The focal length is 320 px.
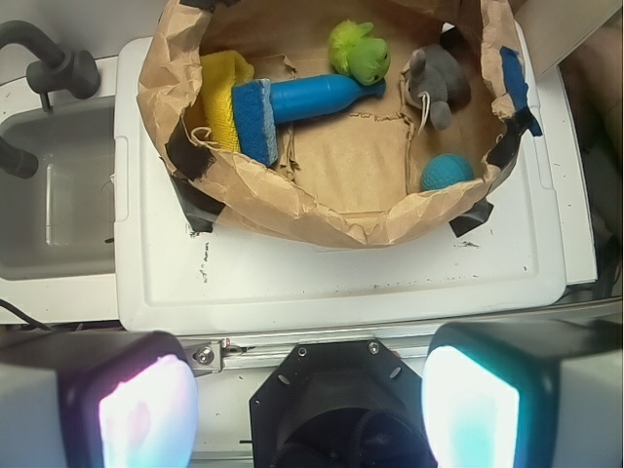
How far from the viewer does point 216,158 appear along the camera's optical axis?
164 mm

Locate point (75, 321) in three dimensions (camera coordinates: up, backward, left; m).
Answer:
(-0.084, -0.315, 0.225)

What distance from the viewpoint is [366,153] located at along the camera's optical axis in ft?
0.941

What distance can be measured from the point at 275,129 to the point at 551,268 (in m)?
0.276

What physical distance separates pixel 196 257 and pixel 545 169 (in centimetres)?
33.6

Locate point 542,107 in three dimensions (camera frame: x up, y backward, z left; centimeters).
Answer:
(12.9, -29.5, -24.2)

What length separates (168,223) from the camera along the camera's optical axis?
29.5 centimetres

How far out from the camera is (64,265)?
1.056ft

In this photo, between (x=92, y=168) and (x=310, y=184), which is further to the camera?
(x=92, y=168)

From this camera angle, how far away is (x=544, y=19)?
26.4cm

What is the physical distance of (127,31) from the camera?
30.4 cm

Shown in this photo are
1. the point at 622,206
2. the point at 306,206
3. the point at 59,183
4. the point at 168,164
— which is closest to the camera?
the point at 306,206

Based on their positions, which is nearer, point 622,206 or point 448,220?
point 448,220

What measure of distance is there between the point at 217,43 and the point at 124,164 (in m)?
0.143

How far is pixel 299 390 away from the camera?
256mm

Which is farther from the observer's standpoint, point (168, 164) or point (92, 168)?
point (92, 168)

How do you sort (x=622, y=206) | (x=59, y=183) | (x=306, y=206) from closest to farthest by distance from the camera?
(x=306, y=206) < (x=622, y=206) < (x=59, y=183)

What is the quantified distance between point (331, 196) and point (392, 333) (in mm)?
130

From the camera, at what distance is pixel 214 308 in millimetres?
286

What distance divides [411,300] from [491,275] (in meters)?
0.076

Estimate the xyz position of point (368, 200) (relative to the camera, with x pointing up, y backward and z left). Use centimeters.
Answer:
(3.4, -28.3, -6.3)

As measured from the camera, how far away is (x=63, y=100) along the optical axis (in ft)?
1.080

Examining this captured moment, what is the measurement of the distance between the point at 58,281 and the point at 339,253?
28.9 centimetres
